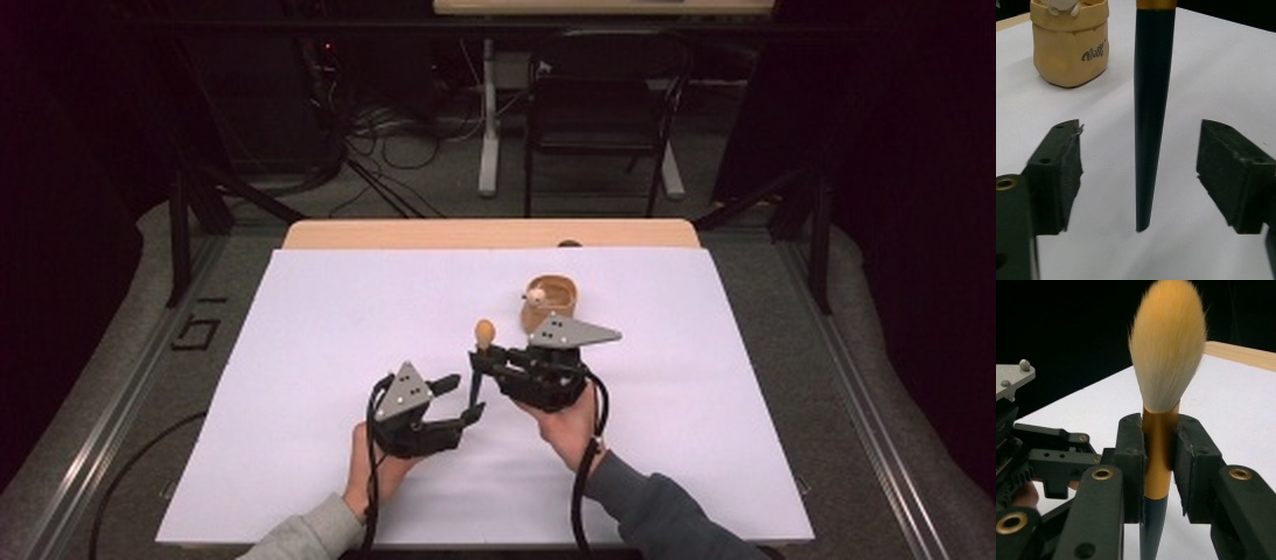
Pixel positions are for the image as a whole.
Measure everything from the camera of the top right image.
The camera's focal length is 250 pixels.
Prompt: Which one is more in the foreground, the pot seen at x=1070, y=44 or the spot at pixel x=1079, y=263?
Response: spot at pixel x=1079, y=263

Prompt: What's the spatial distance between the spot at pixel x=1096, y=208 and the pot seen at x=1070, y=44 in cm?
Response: 15.5

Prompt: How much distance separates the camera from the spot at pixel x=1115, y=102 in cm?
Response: 25.7

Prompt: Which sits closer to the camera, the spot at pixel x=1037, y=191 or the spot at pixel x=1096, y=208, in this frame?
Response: spot at pixel x=1037, y=191

